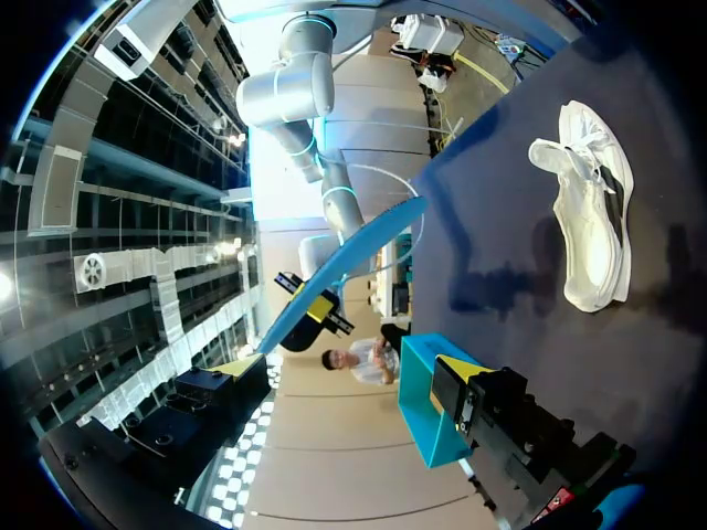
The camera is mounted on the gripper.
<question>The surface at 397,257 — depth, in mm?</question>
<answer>Approximately 1947 mm</answer>
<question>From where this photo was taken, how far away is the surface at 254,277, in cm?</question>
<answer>Approximately 687.7 cm</answer>
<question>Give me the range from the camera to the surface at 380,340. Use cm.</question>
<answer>Approximately 218.4 cm</answer>
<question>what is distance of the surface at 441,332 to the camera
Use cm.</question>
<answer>Approximately 77.0 cm</answer>
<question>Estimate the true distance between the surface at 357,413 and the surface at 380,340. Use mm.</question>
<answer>Approximately 880 mm</answer>
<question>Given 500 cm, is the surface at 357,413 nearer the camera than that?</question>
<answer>Yes</answer>
